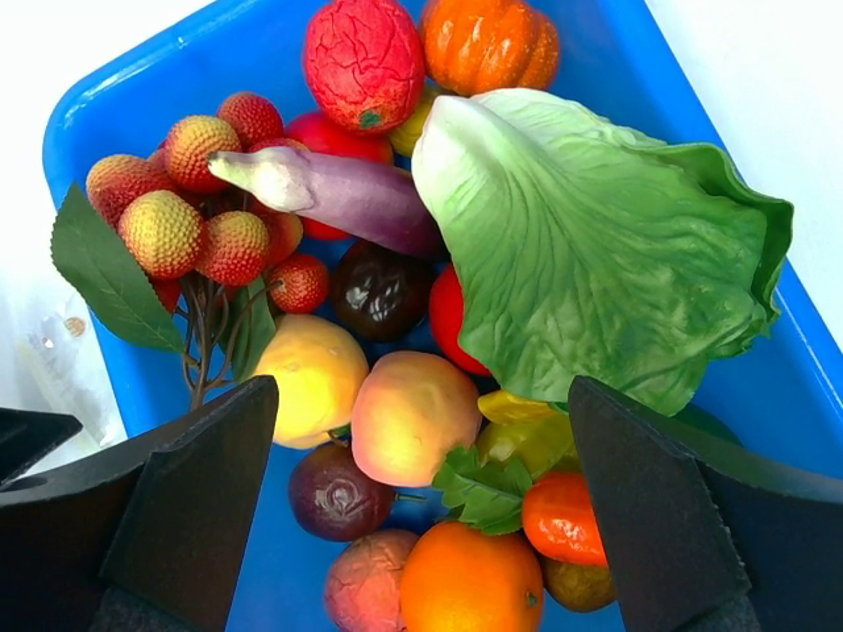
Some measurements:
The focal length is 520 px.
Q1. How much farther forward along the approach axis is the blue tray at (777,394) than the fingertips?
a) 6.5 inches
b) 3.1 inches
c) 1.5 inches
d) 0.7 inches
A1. c)

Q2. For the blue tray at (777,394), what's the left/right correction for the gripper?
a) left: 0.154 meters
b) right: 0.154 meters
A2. b)

